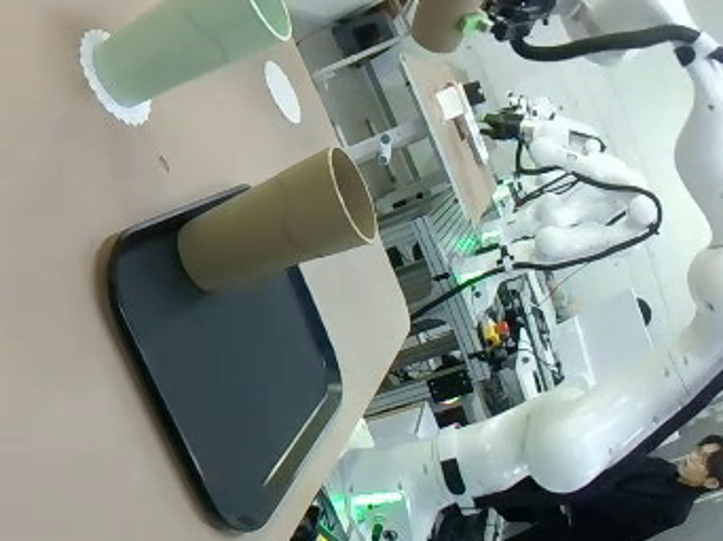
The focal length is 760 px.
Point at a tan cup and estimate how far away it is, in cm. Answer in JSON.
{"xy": [309, 212], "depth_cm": 59.3}
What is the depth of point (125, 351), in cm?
55.6
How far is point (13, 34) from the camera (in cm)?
54.5
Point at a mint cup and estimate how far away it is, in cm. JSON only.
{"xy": [225, 15], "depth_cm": 57.8}
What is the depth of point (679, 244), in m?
5.036
